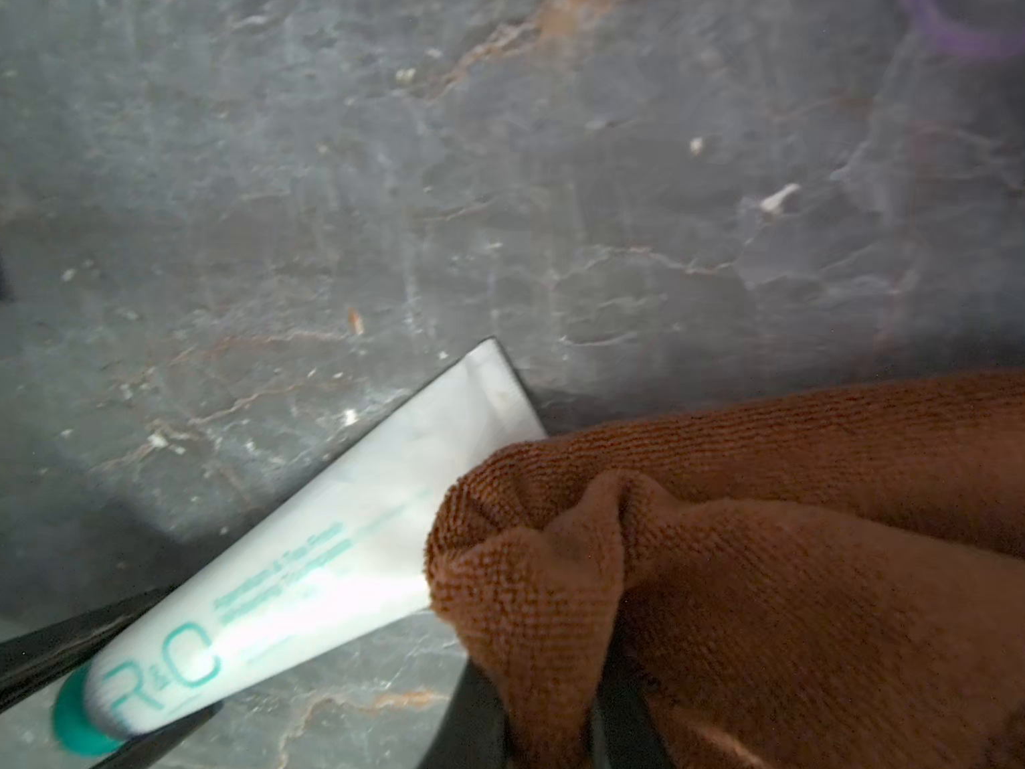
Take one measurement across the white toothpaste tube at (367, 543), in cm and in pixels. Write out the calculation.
Actual span ≈ 14.3 cm
Edge pixels: (112, 750), (532, 410)
Span in pixels = √((532 − 112)² + (750 − 410)²) = 540 px
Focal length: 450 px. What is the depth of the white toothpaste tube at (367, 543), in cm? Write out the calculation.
Distance = focal length × actual span / span in pixels = 450 × 14.3 / 540 = 11.9 cm
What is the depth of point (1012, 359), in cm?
9.5
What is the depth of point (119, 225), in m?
0.12
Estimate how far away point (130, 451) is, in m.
0.14
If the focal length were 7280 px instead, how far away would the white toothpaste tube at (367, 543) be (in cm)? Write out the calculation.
Distance = focal length × actual span / span in pixels = 7280 × 14.3 / 540 = 192.8 cm
